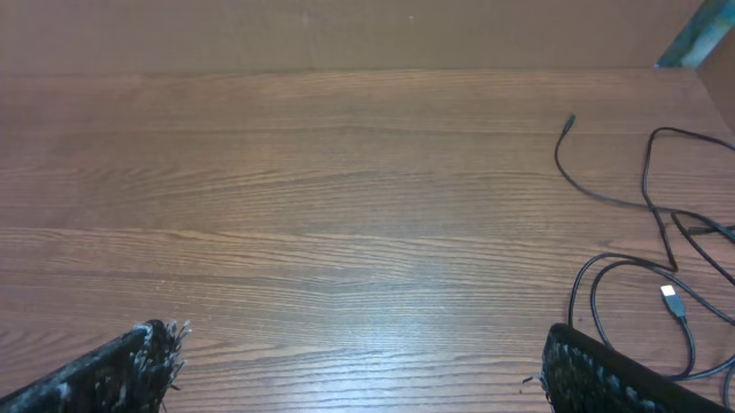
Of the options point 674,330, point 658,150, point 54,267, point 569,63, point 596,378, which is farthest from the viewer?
point 569,63

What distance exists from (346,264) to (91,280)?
38.4 cm

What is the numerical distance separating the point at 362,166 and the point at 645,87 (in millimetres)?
550

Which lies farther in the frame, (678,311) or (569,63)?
(569,63)

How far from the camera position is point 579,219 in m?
0.552

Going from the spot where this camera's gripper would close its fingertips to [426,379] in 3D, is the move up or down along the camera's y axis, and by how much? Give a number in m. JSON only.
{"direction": "down", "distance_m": 0.179}

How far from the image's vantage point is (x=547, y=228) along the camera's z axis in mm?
548

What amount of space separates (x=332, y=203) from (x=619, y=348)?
43.2cm

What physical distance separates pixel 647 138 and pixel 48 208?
1.022 meters

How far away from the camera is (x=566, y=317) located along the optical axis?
48.1 cm

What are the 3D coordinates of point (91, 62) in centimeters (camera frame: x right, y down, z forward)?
(-58.0, -30.2, 78.4)

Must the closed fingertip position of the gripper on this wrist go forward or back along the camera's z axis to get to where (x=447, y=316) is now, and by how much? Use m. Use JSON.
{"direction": "forward", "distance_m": 0.398}

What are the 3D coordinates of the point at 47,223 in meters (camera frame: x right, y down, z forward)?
(-0.524, 0.031, 0.611)

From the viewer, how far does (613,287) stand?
0.497 metres

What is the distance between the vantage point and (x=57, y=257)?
0.576 metres

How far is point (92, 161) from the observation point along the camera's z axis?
0.676m

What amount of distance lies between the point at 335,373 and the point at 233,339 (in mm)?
145

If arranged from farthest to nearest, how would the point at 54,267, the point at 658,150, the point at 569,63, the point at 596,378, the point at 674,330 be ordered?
the point at 569,63 → the point at 658,150 → the point at 54,267 → the point at 674,330 → the point at 596,378

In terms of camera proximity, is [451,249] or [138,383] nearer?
[138,383]

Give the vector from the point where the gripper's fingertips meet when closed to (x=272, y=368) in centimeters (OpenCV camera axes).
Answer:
(-11.6, 17.5, 37.8)

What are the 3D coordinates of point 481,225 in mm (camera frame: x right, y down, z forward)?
(176, 31, 558)

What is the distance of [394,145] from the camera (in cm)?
64.9

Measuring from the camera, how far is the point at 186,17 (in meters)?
0.685

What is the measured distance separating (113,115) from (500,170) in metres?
0.744

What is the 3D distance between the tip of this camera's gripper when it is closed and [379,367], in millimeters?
408

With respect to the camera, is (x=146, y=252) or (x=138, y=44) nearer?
(x=146, y=252)

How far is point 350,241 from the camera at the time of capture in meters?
0.559
